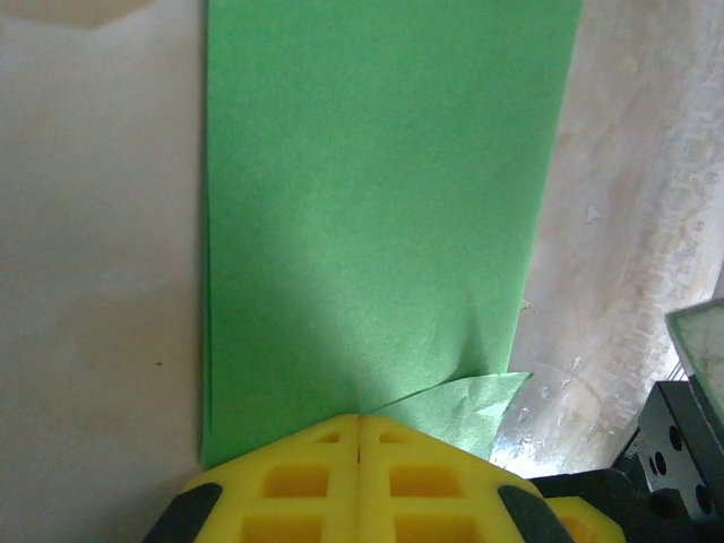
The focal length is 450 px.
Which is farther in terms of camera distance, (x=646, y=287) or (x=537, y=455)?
(x=646, y=287)

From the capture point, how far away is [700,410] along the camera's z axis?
123 millimetres

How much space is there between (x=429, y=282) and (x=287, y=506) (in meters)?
0.055

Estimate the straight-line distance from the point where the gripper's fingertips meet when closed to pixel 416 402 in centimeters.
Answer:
2.0

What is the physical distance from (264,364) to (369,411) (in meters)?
0.034

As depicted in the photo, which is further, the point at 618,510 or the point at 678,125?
the point at 678,125

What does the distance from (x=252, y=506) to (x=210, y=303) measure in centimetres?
2.8

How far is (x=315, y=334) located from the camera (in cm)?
7.8

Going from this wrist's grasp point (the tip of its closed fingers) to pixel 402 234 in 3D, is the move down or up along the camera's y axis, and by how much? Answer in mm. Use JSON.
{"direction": "up", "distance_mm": 42}

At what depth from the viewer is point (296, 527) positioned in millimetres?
60

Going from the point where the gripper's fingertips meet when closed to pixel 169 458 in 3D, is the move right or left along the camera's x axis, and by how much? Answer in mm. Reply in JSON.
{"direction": "left", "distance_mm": 28}

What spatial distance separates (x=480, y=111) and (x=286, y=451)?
0.078 meters

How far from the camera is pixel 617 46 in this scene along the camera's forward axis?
5.36 inches

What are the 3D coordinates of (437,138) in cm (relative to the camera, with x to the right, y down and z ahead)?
(1.6, -2.7, 8.8)

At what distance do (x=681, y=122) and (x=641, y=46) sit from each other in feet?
0.283

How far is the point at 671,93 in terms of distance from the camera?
0.187m

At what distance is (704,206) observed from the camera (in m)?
0.315

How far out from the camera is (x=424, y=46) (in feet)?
0.256

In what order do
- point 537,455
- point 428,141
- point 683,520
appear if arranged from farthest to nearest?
1. point 537,455
2. point 683,520
3. point 428,141

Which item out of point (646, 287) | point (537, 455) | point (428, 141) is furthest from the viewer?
point (646, 287)

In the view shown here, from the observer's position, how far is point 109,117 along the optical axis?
0.157 ft

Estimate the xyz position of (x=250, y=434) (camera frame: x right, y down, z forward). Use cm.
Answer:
(-1.7, 2.7, 7.4)

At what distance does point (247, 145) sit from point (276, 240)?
0.048ft

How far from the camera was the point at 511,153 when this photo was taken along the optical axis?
10.9cm

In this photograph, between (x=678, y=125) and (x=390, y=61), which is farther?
(x=678, y=125)

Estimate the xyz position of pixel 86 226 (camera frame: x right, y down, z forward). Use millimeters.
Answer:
(-30, -5, 49)

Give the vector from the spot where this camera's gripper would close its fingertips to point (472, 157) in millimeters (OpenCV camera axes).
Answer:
(25, -60, 4)
